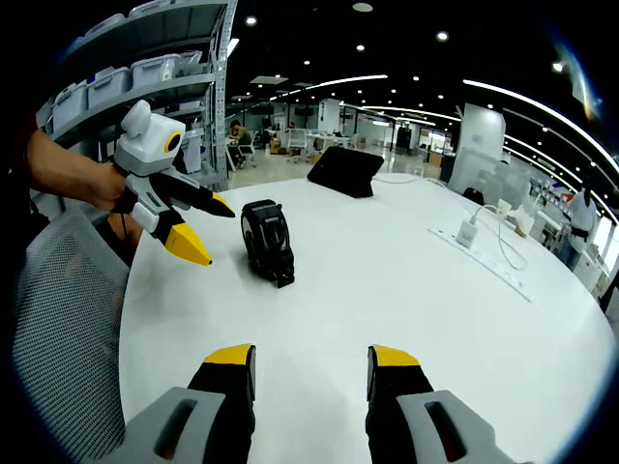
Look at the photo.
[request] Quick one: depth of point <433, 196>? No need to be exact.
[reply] 671 millimetres.
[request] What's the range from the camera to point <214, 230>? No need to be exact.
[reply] 359 millimetres.
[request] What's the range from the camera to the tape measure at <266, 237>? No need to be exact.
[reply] 232 millimetres.
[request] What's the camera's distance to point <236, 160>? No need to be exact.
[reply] 3882 millimetres.
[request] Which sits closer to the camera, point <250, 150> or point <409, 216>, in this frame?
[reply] Point <409, 216>.
